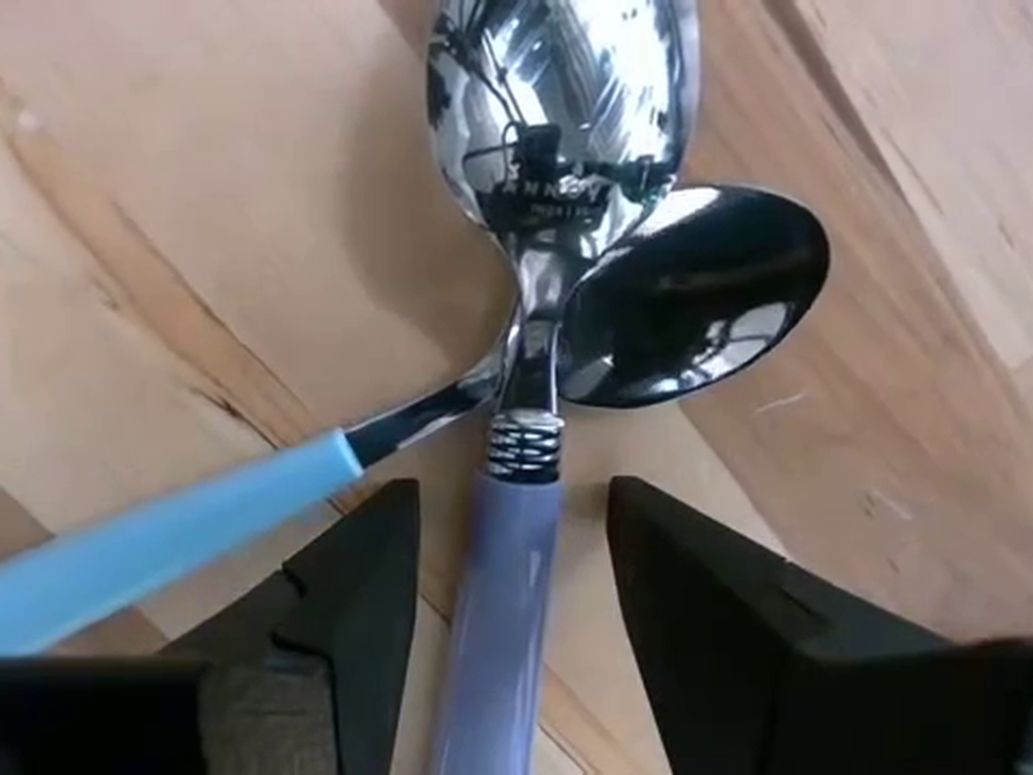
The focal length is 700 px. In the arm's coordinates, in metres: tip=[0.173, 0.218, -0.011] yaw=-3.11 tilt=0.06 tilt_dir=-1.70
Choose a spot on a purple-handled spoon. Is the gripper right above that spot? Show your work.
Purple-handled spoon: pixel (496, 593)
Spot straight below the gripper: (516, 508)
Offset right in the image ≈ -0.003 m
Offset up in the image ≈ -0.012 m
Image right, in the arm's axes = (cos(yaw), sin(yaw)) = (cos(-3.11), sin(-3.11)) = (-1.000, -0.032)
Image up, in the arm's axes = (-sin(yaw), cos(yaw)) = (0.032, -1.000)
Move = offset right * image right + offset up * image up = -0.003 * (-1.000, -0.032) + (-0.012) * (0.032, -1.000) = (0.003, 0.012) m
New position = tip + move = (0.173, 0.218) + (0.003, 0.012) = (0.176, 0.230) m
Distance to move = sqrt(0.003^2 + 0.012^2) = 0.012 m
Lined up (within 0.02 m)? 0.012 < 0.02, so yes
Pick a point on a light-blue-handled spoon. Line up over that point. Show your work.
Light-blue-handled spoon: pixel (117, 550)
Spot straight below the gripper: (516, 508)
Offset right in the image ≈ -0.061 m
Offset up in the image ≈ -0.005 m
Image right, in the arm's axes = (cos(yaw), sin(yaw)) = (cos(-3.11), sin(-3.11)) = (-1.000, -0.032)
Image up, in the arm's axes = (-sin(yaw), cos(yaw)) = (0.032, -1.000)
Move = offset right * image right + offset up * image up = -0.061 * (-1.000, -0.032) + (-0.005) * (0.032, -1.000) = (0.061, 0.007) m
New position = tip + move = (0.173, 0.218) + (0.061, 0.007) = (0.234, 0.225) m
Distance to move = sqrt(0.061^2 + 0.007^2) = 0.061 m
Lined up before moving (within 0.02 m)? 0.061 >= 0.02, so no
